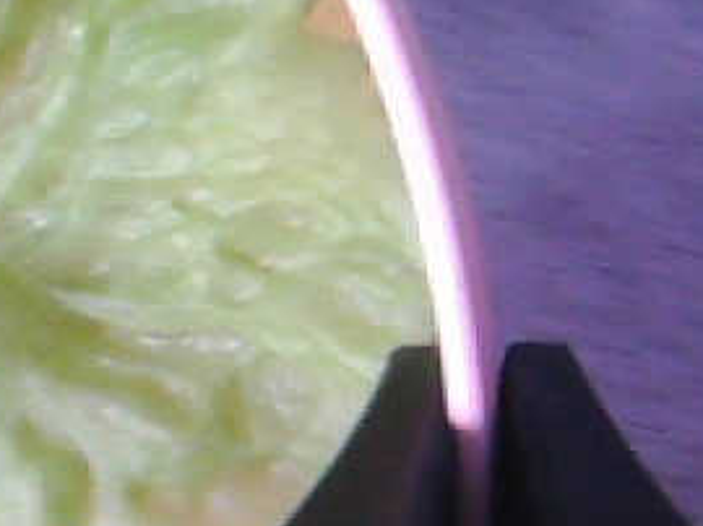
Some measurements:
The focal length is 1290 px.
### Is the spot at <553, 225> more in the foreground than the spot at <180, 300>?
no

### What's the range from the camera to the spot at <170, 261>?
141 mm

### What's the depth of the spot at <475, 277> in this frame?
112 mm

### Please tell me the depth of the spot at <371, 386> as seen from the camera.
136 mm

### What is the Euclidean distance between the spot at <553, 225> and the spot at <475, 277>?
154 mm

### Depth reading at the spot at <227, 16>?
133 mm

